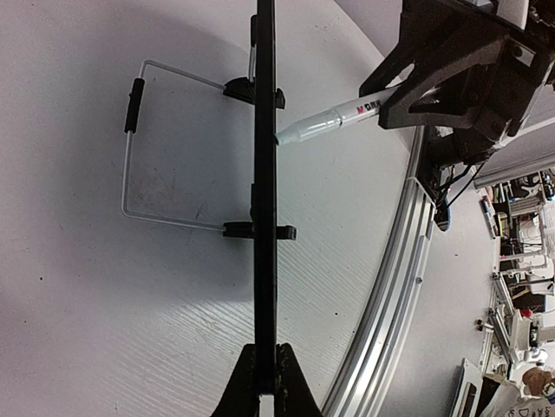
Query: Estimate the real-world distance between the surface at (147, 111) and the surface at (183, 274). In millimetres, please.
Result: Approximately 158 millimetres
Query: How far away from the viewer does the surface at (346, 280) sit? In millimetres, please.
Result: Approximately 355 millimetres
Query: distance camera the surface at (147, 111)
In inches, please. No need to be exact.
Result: Approximately 10 inches
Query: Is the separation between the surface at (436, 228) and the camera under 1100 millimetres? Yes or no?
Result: Yes
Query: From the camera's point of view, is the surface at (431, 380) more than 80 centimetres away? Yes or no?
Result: No
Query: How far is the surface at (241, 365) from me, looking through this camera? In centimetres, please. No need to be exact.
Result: Approximately 8 centimetres
